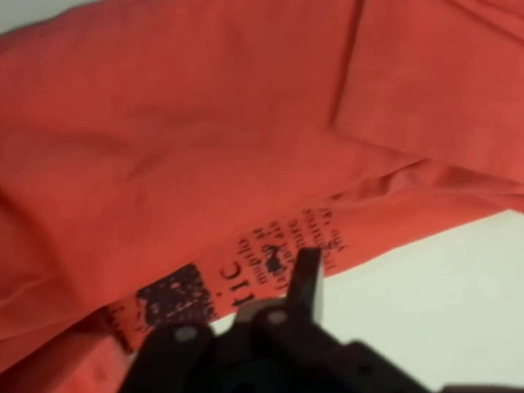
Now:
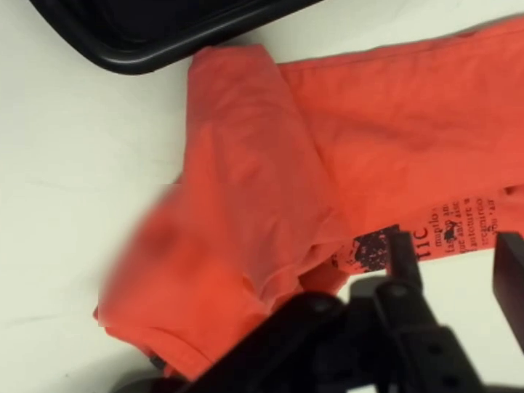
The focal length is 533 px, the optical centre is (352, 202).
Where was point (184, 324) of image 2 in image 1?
hidden
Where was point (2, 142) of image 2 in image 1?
out of view
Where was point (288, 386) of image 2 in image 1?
on the gripper
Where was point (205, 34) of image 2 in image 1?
out of view
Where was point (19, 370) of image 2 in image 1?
out of view
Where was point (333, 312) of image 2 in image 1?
on the gripper
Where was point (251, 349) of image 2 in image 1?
on the gripper
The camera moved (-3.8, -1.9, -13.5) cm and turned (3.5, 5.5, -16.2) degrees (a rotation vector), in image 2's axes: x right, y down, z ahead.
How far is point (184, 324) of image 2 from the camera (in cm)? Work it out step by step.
In image 1: hidden, so can't triangulate
Depth by eye ≈ 37.6 cm
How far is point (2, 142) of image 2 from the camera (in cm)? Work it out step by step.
In image 1: out of view, so can't triangulate
Depth by eye ≈ 34.4 cm
